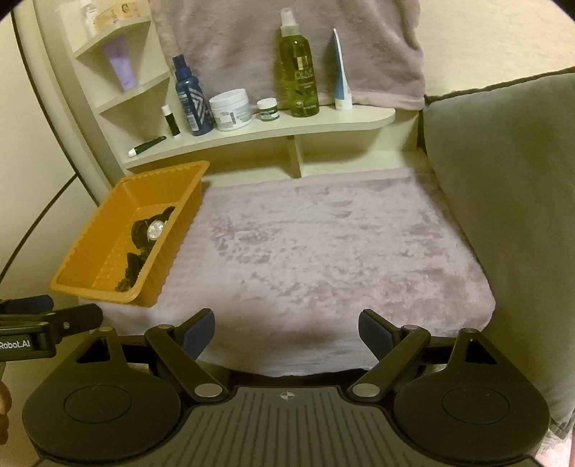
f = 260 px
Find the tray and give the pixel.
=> (90, 252)
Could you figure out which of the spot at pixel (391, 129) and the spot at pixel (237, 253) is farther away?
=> the spot at pixel (391, 129)
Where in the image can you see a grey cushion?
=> (510, 216)
